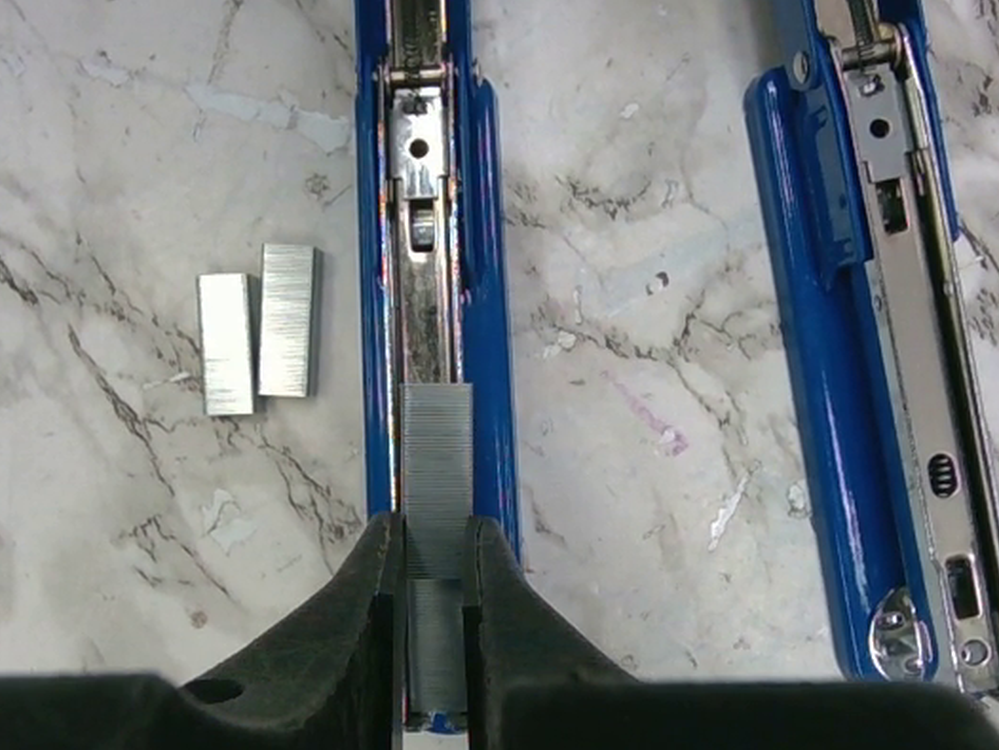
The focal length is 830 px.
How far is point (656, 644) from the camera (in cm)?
19.9
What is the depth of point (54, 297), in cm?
20.1
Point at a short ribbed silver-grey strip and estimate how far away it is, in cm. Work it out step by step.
Location: (287, 261)
Opposite edges: (284, 396), (290, 246)
Size in the image = √((290 − 284)² + (396 − 246)²) = 150 px
Actual size ≈ 3.5 cm
Depth = focal length × actual size ÷ size in the image = 830 × 3.5 ÷ 150 = 19.4 cm
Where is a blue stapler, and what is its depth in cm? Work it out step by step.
Location: (840, 109)
Opposite edges: (789, 354), (963, 325)
Size in the image = √((963 − 789)² + (354 − 325)²) = 176 px
Actual size ≈ 3.6 cm
Depth = focal length × actual size ÷ size in the image = 830 × 3.6 ÷ 176 = 17.0 cm
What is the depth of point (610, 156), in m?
0.192
